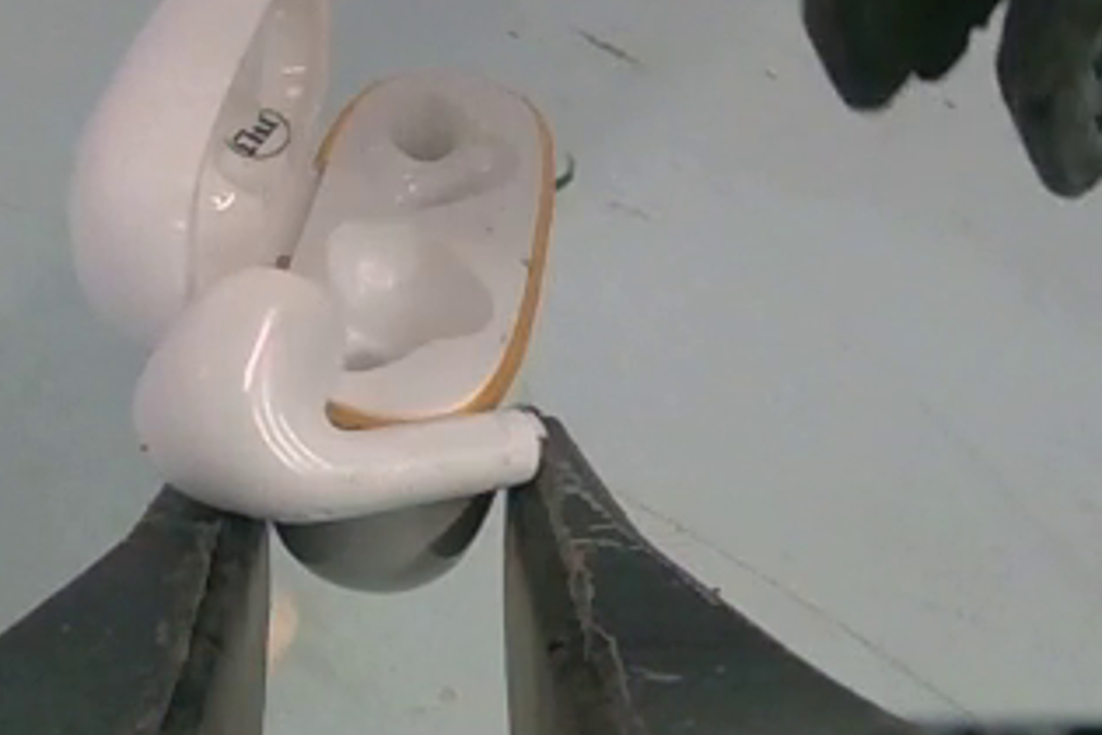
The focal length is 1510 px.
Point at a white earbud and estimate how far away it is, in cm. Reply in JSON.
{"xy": [246, 446], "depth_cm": 11.0}
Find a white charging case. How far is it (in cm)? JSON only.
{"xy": [390, 201], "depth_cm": 13.4}
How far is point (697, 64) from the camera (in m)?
0.378
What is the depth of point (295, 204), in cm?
13.6
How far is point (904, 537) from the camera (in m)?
0.290
